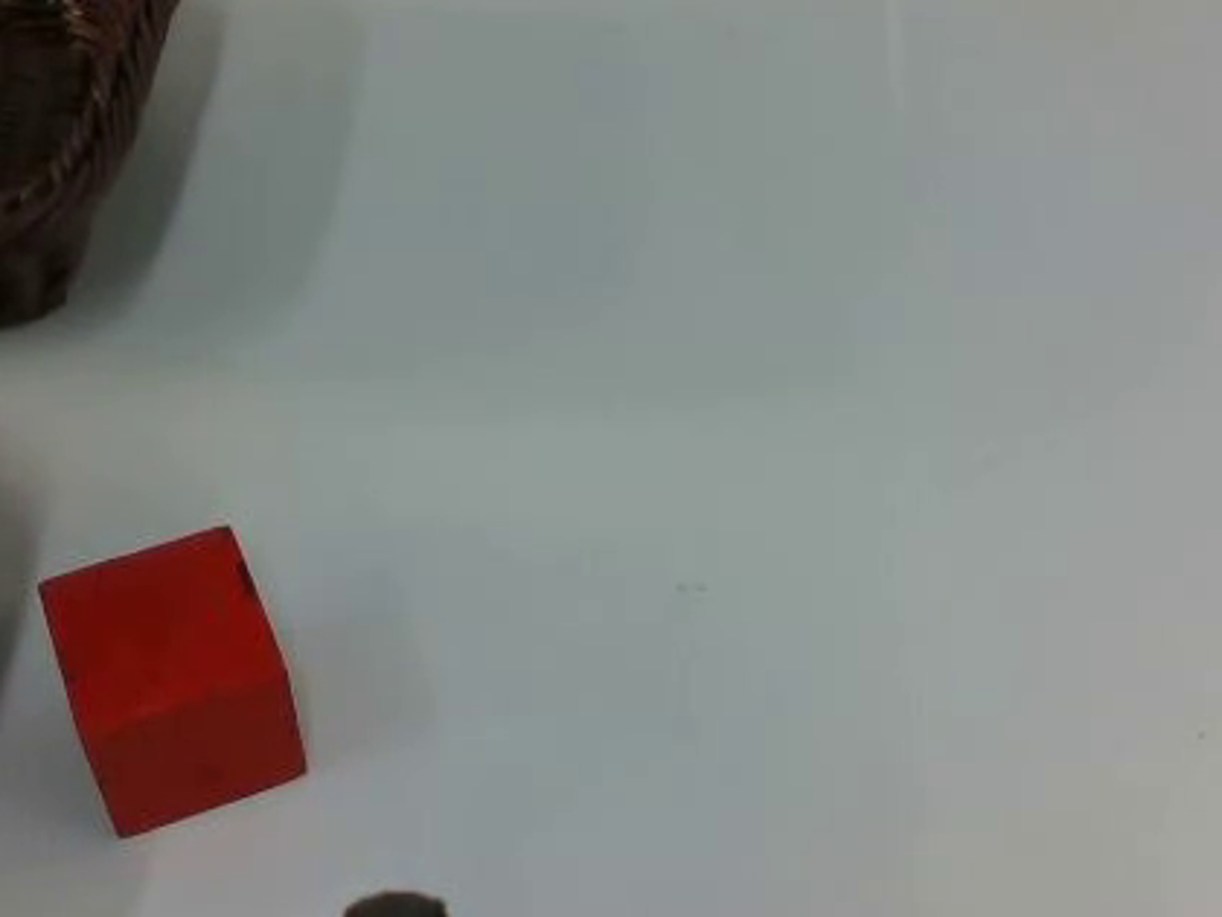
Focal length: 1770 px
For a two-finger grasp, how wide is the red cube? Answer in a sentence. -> The physical width of the red cube comes out to 4.8 centimeters.
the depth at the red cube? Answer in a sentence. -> The camera's distance to the red cube comes out to 41.0 centimeters.
